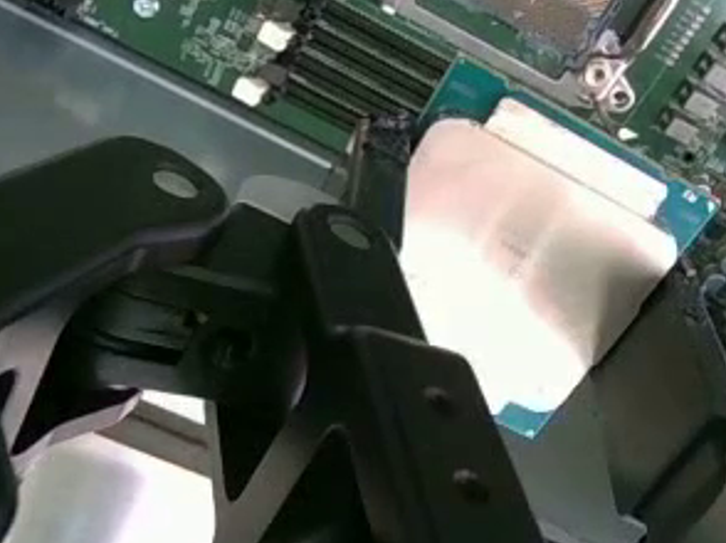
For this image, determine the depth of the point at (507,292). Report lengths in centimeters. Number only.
15.3
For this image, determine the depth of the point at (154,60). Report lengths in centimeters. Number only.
32.7
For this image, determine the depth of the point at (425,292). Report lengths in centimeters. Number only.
15.3
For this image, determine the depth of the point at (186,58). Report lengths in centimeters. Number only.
32.4
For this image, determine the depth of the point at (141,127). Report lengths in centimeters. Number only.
29.6
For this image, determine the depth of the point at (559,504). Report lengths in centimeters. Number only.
26.7
